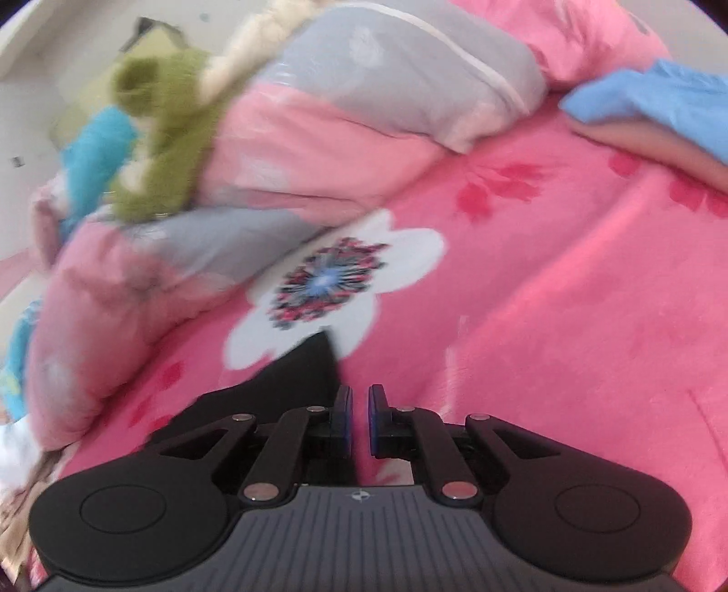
Question: Which is more close to camera, the spot at pixel x=483, y=390 or the black garment at x=309, y=365?
Answer: The spot at pixel x=483, y=390

Question: How far into the scene is the spot at pixel x=374, y=145, counting from the camera?
Answer: About 0.344 m

Question: The spot at pixel x=533, y=226 — depth?
Answer: About 0.226 m

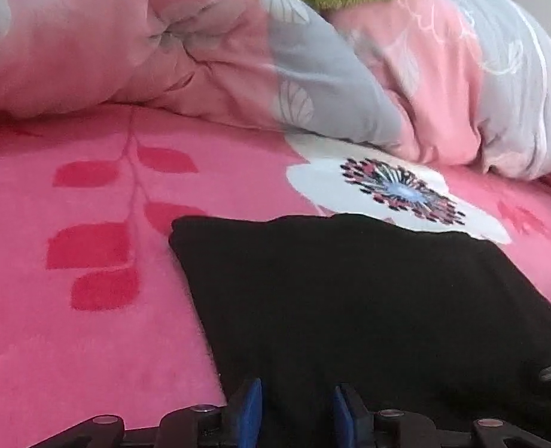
Question: Which is more close to camera, the spot at pixel x=352, y=48 or the black garment at x=356, y=300?
Answer: The black garment at x=356, y=300

Question: How far into the scene is the spot at pixel x=437, y=310, counting from the camera?
Answer: About 0.223 m

Question: The spot at pixel x=228, y=171 — depth?
Answer: About 0.346 m

